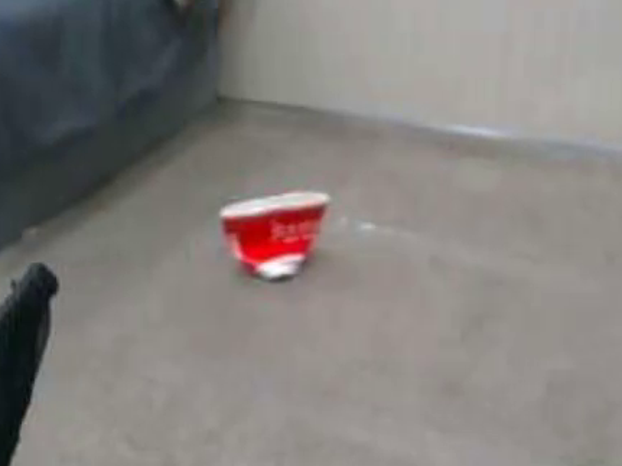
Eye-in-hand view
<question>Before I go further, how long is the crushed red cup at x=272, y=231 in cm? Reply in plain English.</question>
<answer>Tip to tip, the crushed red cup at x=272, y=231 measures about 13.3cm.</answer>
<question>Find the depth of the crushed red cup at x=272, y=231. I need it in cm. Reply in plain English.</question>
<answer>The z-distance from the camera to the crushed red cup at x=272, y=231 is 101.3cm.</answer>
